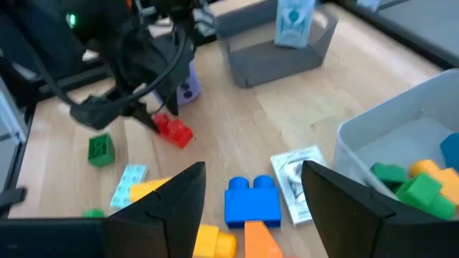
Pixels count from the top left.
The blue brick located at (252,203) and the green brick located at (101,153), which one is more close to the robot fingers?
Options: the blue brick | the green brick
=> the blue brick
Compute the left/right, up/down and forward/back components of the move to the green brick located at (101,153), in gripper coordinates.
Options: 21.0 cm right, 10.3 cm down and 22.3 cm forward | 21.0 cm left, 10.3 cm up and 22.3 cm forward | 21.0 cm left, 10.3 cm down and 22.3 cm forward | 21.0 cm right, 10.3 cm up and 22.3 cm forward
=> 21.0 cm left, 10.3 cm down and 22.3 cm forward
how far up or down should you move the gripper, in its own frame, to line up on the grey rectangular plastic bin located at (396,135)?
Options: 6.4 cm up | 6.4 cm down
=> 6.4 cm down
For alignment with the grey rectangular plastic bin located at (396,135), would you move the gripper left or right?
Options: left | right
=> right
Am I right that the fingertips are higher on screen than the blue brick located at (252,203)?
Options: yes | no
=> yes
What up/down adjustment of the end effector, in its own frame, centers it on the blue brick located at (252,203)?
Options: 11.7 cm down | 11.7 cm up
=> 11.7 cm down
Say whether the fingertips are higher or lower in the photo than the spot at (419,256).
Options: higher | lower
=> higher
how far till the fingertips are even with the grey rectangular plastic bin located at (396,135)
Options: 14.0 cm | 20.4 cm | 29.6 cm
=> 20.4 cm
